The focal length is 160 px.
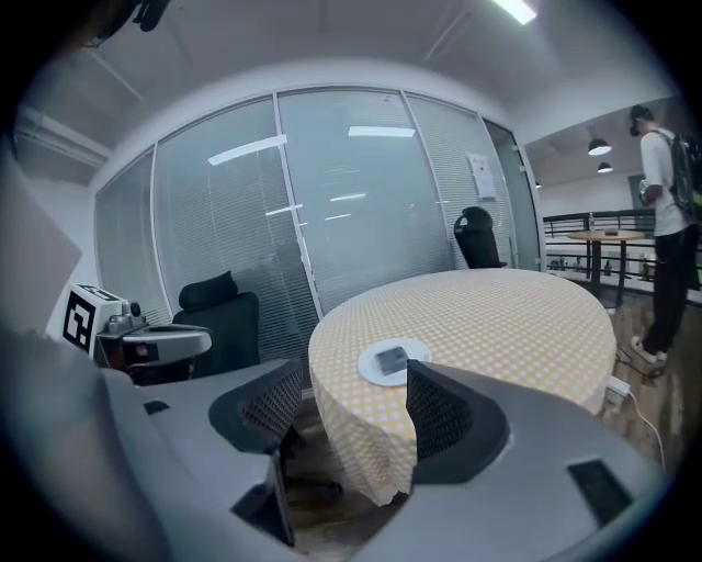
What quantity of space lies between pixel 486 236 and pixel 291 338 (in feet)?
4.356

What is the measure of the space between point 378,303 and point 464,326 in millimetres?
384

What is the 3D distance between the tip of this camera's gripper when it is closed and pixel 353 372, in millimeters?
253

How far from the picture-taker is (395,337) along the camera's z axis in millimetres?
409

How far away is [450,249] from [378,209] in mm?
668

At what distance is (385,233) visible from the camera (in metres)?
1.086

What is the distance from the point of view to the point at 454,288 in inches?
25.13

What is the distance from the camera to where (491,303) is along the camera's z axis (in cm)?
41.6

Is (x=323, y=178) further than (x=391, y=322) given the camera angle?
Yes

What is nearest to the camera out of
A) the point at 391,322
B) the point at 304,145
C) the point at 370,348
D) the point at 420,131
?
the point at 370,348

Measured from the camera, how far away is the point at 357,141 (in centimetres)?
97.0

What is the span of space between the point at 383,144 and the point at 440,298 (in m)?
1.150

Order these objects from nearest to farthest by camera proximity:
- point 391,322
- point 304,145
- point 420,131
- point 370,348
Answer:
point 370,348, point 391,322, point 304,145, point 420,131

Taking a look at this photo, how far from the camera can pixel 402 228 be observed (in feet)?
3.628

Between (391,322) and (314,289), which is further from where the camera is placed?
(314,289)

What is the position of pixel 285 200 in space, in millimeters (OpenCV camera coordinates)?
(-416, -502, 942)

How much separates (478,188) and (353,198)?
48.50 inches

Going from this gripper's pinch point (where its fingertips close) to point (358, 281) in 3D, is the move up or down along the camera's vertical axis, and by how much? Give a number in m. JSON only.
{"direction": "up", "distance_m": 0.044}

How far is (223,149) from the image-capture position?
799 mm

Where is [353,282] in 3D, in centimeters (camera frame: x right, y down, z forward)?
(1.1, 1.6, 108.4)

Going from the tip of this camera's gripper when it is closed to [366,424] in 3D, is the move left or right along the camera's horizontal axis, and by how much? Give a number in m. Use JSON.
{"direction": "right", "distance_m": 0.029}

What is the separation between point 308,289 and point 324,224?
421 mm

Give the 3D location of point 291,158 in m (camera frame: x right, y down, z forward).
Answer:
(-0.398, -0.796, 0.907)

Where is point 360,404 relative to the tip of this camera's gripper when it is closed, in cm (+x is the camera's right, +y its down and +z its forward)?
(2.0, 15.0, 12.8)

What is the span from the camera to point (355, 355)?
0.379 meters

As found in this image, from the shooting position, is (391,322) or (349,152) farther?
(349,152)

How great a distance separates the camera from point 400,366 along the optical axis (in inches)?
11.31
